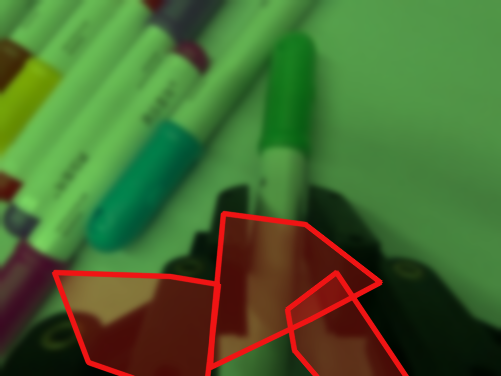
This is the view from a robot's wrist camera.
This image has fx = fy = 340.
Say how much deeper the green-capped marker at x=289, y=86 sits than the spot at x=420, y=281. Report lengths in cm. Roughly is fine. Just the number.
4
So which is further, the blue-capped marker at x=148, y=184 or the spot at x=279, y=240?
blue-capped marker at x=148, y=184
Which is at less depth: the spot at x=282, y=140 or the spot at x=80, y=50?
spot at x=282, y=140
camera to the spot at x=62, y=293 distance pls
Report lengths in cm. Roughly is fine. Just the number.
12
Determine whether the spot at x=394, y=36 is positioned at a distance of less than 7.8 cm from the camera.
Nope.
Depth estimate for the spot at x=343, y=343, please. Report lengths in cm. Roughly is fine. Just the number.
11
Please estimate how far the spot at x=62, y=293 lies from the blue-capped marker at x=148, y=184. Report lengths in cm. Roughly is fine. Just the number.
5
